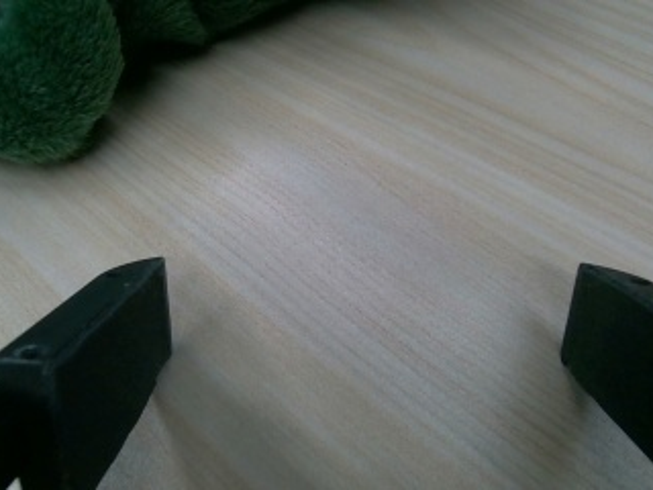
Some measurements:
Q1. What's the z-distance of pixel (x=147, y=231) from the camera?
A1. 11 cm

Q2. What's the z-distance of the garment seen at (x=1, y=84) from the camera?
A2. 10 cm

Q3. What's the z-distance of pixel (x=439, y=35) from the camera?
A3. 15 cm

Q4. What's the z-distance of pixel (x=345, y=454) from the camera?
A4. 9 cm

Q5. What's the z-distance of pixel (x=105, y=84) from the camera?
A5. 11 cm

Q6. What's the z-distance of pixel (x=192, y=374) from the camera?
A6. 10 cm

